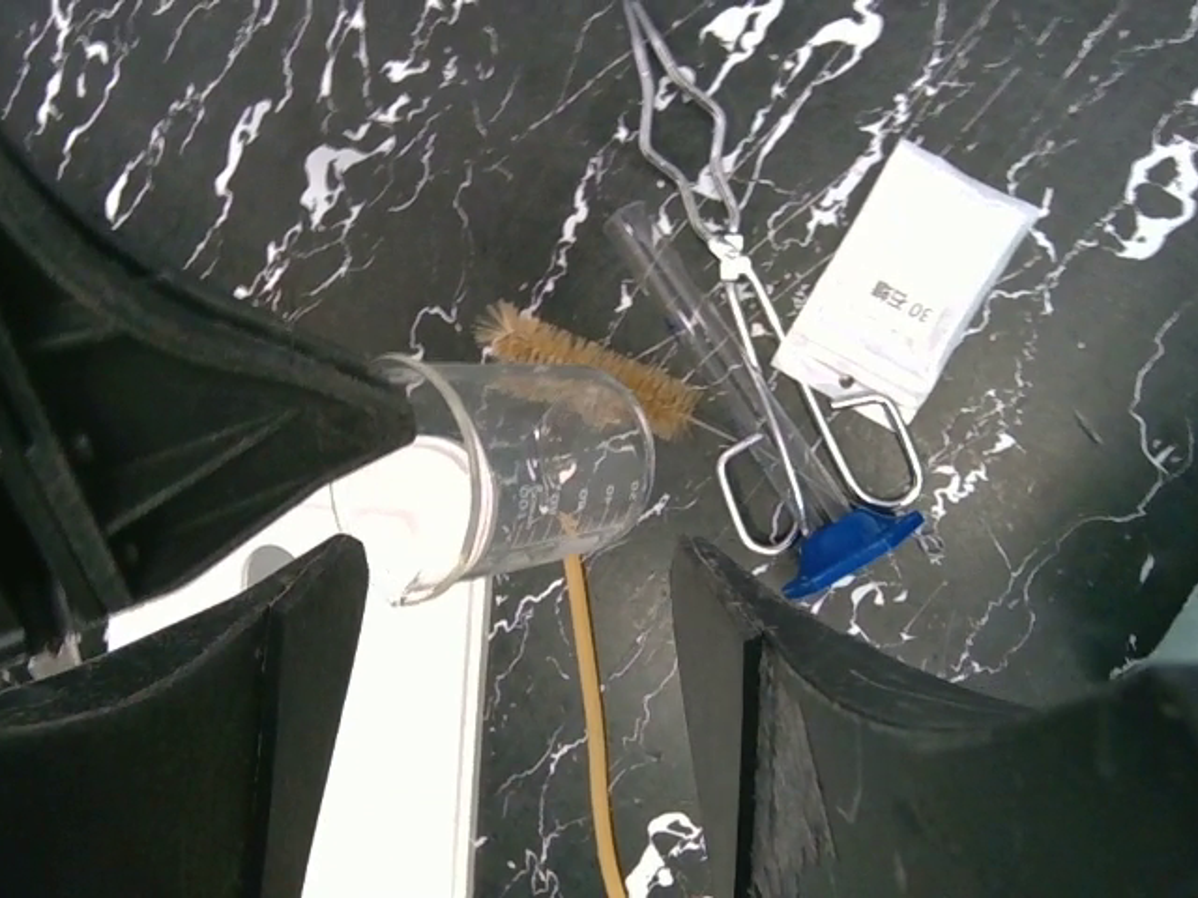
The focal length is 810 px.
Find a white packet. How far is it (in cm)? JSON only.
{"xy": [936, 232], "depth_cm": 30.4}
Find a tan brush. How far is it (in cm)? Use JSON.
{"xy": [517, 337], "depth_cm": 34.1}
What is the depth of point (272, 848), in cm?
9.8
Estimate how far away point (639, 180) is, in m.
0.35
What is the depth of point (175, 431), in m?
0.17
